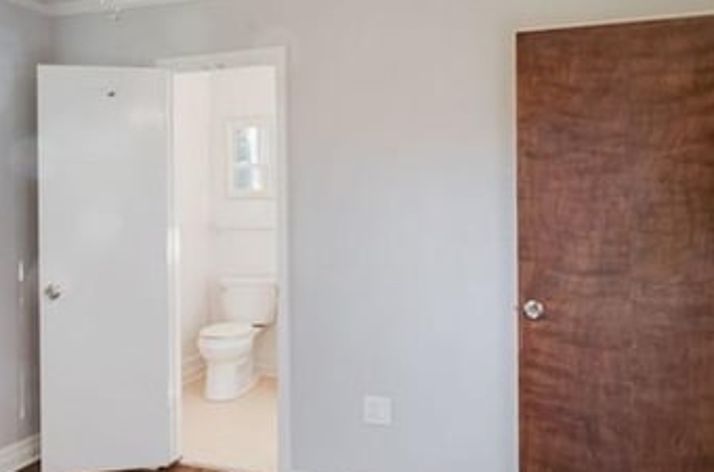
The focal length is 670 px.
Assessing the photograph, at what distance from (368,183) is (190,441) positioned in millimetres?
1802

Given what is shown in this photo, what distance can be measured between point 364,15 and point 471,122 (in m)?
0.67

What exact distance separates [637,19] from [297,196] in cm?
153

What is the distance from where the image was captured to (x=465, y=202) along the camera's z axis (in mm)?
2809

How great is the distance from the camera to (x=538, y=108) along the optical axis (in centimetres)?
256

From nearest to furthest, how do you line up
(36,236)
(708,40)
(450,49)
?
(708,40) → (450,49) → (36,236)

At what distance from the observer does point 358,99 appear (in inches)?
116

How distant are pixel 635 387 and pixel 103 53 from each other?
114 inches

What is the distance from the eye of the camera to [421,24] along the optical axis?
285 centimetres

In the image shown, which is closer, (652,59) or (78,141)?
(652,59)

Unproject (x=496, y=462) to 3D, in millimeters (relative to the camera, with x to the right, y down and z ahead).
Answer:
(569, 935, 2790)

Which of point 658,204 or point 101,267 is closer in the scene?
point 658,204

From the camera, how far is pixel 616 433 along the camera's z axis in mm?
2515

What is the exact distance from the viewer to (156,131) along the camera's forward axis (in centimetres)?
322

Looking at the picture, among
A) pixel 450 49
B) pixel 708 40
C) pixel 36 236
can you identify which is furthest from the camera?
pixel 36 236

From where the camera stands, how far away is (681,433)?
96.7 inches

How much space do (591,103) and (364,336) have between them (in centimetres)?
132

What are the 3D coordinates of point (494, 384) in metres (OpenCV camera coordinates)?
(0.56, 0.61, 2.79)

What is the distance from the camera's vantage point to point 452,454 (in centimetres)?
285

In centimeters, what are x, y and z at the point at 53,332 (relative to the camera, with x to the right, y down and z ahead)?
(-147, 47, 314)

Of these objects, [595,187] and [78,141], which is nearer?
[595,187]

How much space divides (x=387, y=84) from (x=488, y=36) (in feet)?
1.49

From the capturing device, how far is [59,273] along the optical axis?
3.13 metres
